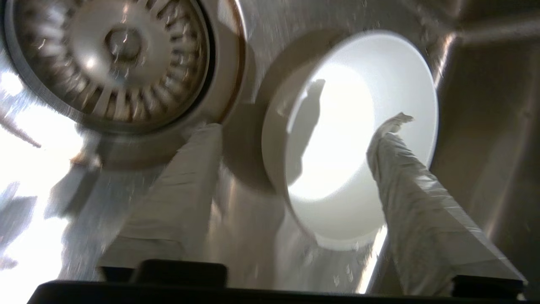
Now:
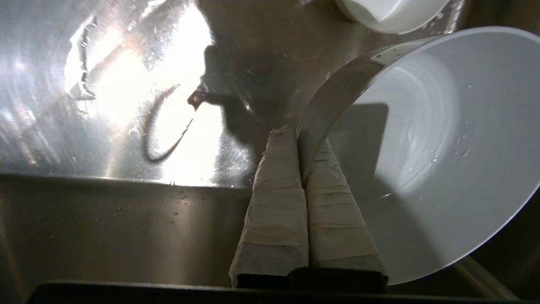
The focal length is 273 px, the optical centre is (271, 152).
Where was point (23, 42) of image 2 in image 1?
out of view
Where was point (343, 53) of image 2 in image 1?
[281, 239]
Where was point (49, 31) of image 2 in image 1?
out of view
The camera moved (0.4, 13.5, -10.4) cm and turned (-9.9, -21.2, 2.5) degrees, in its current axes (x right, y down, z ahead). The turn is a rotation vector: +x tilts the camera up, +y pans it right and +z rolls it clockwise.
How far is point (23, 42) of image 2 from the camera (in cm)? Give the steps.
In image 1: out of view, so can't triangulate
Depth by eye ≈ 23.6 cm
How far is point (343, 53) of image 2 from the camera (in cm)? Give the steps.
In image 1: (281, 239)
Lens distortion: small
With the camera's turn undone = (281, 239) rotated by (9.9, 21.2, -2.5) degrees = (389, 191)
Disparity in y = 191 - 53 = 138 px
Pixels from centre = 191 - 152 = 39 px
Depth = (focal length × move down - pixels from centre × move ahead) / disparity = (273 × 13.5 - 39 × (-10.4)) / 138 = (3685.5 - (-405.6)) / 138 = 4091.1 / 138 = 29.6 cm
